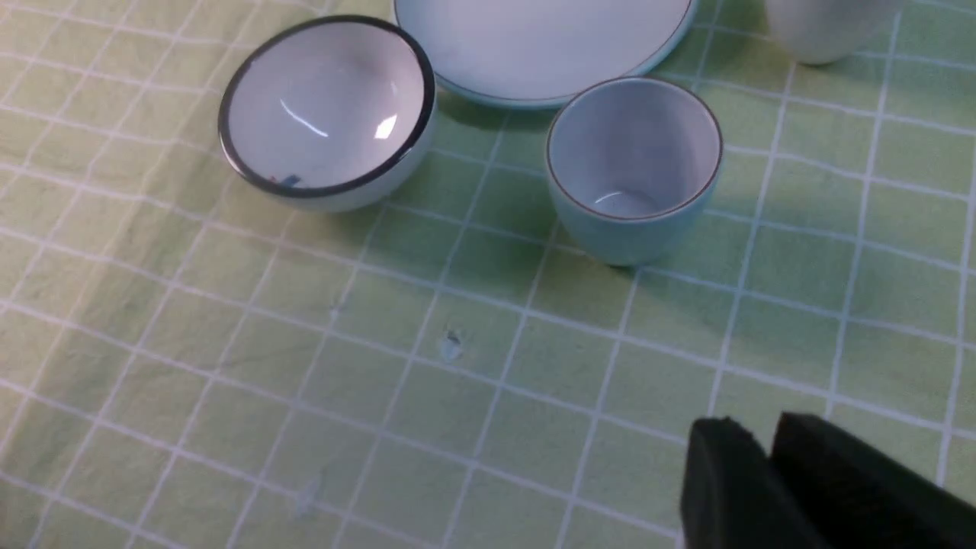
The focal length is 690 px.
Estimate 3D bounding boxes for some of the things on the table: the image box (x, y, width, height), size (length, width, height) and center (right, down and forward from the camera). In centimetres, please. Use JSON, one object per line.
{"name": "light blue cup", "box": [546, 77, 177, 189], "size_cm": [7.2, 7.0, 7.6], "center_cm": [6.7, -3.8, 32.4]}
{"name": "white bowl with black rim", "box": [218, 15, 218, 197], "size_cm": [11.4, 10.9, 5.4], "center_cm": [-7.6, -7.6, 37.8]}

